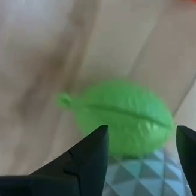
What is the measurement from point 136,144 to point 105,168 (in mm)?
45

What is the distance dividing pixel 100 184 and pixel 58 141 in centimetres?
9.1

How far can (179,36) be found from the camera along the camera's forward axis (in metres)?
0.14

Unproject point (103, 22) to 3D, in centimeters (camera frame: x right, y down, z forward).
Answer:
(0.4, -5.3, 13.8)

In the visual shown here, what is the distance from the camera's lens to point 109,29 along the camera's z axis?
14.0cm

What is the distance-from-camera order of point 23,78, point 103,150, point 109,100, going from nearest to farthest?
1. point 103,150
2. point 109,100
3. point 23,78

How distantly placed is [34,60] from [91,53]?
4.0 cm

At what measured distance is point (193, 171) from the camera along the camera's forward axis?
79 mm

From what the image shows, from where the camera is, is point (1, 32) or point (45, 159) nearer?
point (1, 32)

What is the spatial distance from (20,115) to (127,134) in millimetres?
84

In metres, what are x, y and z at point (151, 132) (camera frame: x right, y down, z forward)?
(0.036, 0.023, 0.124)

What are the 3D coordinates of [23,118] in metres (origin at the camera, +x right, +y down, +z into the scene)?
(-0.056, 0.016, 0.159)

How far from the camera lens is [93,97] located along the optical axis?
0.408ft

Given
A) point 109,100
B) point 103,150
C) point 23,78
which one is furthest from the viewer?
point 23,78

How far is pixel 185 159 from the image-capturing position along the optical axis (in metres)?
0.09

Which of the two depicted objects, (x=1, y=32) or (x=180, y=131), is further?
(x=1, y=32)

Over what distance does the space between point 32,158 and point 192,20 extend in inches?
6.75

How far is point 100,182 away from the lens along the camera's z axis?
8.5 cm

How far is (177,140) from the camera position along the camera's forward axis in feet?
0.33

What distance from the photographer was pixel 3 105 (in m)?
0.15

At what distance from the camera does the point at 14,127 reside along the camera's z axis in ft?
0.53
